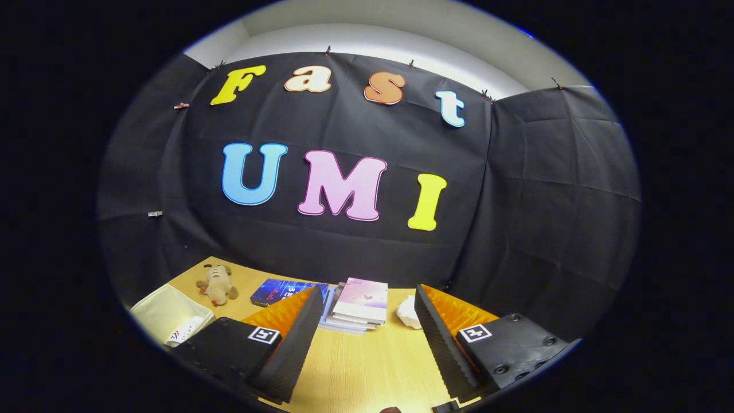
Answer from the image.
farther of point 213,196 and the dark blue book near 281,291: point 213,196
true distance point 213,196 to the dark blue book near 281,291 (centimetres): 67.1
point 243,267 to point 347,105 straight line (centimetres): 103.8
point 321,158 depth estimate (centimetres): 77.9
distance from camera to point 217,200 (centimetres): 72.5
